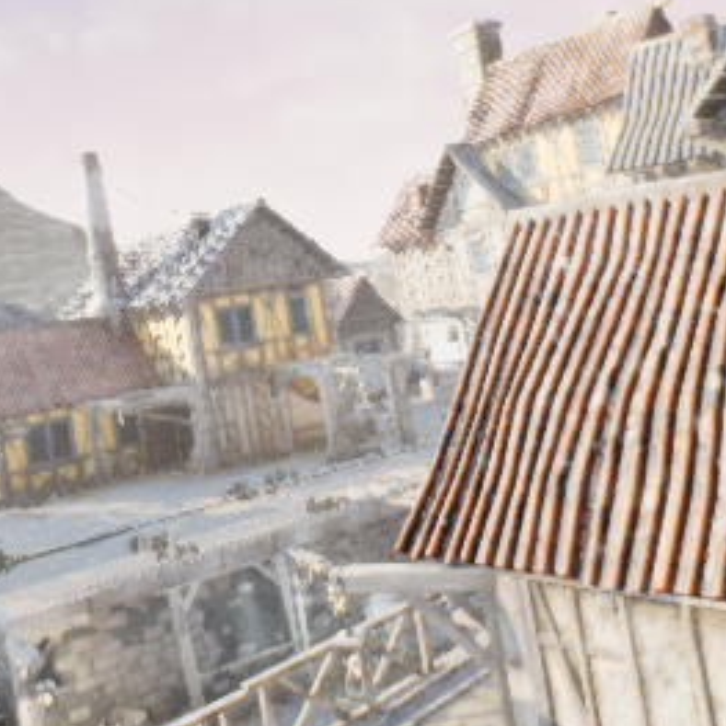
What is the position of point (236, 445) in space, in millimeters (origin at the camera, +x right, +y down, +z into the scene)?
(-4489, 2751, 30540)

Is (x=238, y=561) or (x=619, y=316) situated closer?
(x=619, y=316)

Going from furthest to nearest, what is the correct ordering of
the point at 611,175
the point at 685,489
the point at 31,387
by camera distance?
1. the point at 31,387
2. the point at 611,175
3. the point at 685,489

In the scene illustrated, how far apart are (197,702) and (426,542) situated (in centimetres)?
1279

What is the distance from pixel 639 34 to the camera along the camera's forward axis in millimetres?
28836

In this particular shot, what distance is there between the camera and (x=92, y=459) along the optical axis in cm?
3037

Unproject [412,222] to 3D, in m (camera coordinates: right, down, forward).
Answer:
(1.94, -6.16, 38.40)

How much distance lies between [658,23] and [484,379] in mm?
24358

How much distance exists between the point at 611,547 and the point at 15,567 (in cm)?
1738

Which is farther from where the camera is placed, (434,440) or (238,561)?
(434,440)

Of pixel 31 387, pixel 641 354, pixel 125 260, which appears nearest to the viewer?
pixel 641 354

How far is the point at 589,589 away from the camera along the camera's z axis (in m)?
7.66

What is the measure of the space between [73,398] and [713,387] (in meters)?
25.3

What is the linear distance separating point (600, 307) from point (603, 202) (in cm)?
150

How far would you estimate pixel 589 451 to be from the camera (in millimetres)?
8193

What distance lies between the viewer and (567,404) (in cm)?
867

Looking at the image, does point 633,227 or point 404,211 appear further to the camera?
point 404,211

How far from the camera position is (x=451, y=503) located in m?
8.70

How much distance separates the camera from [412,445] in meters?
29.9

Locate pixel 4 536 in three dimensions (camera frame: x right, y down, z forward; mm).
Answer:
(-10140, 4881, 24236)

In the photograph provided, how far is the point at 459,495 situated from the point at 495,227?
24.8 m

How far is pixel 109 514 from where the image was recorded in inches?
1002

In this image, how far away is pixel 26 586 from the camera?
19439 mm
